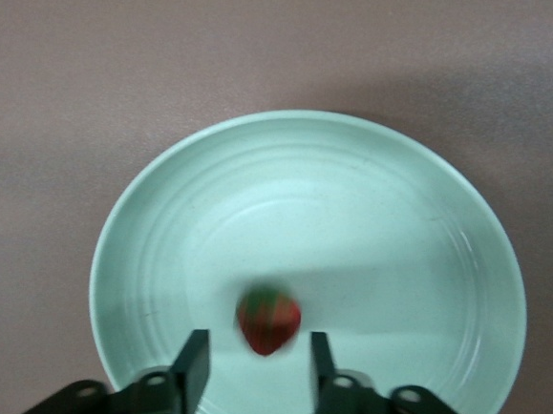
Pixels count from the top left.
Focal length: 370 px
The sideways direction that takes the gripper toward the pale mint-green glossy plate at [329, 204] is right.
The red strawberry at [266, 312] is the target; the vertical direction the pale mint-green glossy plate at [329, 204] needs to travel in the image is down.
